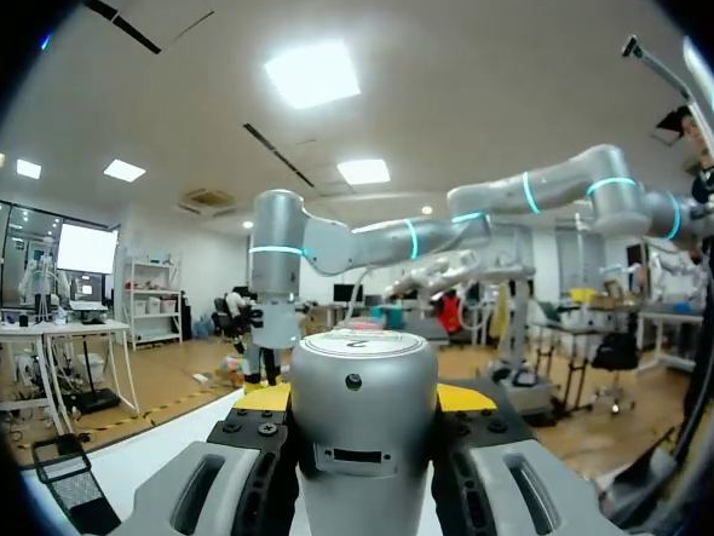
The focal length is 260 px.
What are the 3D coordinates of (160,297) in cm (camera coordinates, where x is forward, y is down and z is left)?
(374.7, 50.4, 369.2)

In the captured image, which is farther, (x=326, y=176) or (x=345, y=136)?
(x=326, y=176)

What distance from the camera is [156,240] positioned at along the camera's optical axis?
377.3cm

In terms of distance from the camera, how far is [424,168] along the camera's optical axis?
3.15 m

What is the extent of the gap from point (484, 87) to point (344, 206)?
3.12 m

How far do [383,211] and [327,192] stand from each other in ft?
3.67

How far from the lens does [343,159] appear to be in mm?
2988

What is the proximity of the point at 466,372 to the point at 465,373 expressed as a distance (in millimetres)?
46

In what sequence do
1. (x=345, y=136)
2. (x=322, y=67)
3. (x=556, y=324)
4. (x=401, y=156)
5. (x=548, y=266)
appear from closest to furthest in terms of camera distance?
(x=322, y=67) → (x=556, y=324) → (x=345, y=136) → (x=401, y=156) → (x=548, y=266)

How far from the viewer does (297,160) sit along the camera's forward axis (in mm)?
2958

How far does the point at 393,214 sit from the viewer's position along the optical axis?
185.65 inches

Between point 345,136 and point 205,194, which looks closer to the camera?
point 345,136

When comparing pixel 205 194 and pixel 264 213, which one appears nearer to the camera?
pixel 264 213

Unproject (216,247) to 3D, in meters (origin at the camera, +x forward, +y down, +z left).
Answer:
(5.014, -0.468, 3.091)

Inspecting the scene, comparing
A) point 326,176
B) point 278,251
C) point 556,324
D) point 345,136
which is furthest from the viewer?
point 326,176

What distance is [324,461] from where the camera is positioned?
0.214 feet

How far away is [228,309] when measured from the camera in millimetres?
4890

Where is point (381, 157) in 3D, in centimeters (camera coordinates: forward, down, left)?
(292.8, -135.0, -29.2)

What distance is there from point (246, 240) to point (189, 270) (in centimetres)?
166.8

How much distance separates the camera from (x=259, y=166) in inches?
118.28

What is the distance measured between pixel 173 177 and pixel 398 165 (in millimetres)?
3194

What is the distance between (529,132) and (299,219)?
2771 millimetres

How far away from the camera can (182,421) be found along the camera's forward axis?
340 mm
